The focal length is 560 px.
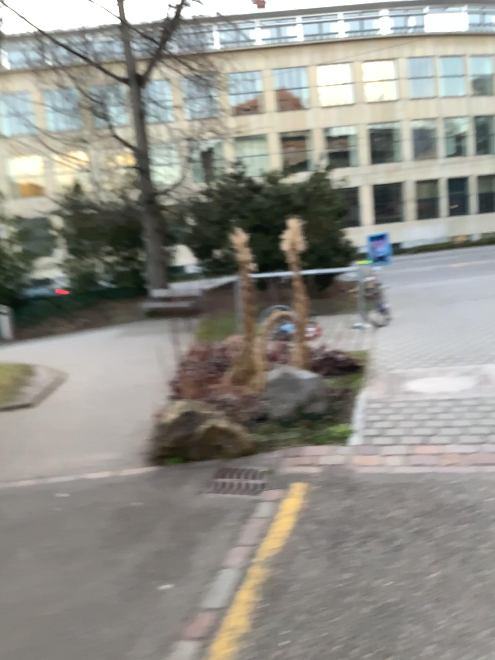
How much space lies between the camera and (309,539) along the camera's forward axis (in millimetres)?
2898

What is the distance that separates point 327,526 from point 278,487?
66cm

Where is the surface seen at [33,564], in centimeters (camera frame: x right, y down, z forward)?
(-110, 125, 288)

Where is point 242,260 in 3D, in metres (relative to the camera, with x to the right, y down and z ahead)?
(-0.04, -0.55, 4.90)

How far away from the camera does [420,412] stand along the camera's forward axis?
4.61 m

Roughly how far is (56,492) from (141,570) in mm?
1312

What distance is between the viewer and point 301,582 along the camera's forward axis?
8.23 feet

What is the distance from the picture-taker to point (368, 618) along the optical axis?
7.25 feet

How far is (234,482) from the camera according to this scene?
3770mm

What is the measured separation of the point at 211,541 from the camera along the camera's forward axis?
2.98 metres

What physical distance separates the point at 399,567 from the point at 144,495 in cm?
178

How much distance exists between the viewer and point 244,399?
4.97 meters

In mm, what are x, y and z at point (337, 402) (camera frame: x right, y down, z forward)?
(798, 694, 4852)

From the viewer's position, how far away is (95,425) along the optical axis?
4898mm

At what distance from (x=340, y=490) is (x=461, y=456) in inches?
35.8

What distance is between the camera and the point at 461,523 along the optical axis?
2875mm

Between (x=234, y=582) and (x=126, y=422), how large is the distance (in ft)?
8.52

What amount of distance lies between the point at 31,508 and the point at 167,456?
1053 mm
